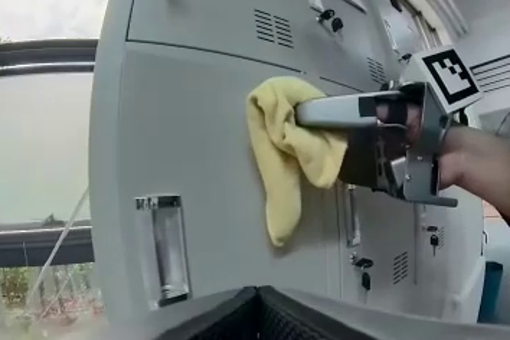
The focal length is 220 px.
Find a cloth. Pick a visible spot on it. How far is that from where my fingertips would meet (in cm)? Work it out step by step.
Where the fingertips would meet: at (267, 281), depth ~ 11.0 cm
Cloth: at (287, 150), depth ~ 21.9 cm
Ahead = object depth - fingertip depth = 21.9 - 11.0 = 10.9 cm
Right of the fingertips ~ 2.8 cm
Down from the fingertips ~ -8.5 cm
Distance = sqrt(ahead**2 + right**2 + down**2) = sqrt(10.9**2 + 2.8**2 + (-8.5)**2) = 14.1 cm
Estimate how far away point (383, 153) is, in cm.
22.8
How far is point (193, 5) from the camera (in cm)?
24.7
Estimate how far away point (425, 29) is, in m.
3.535
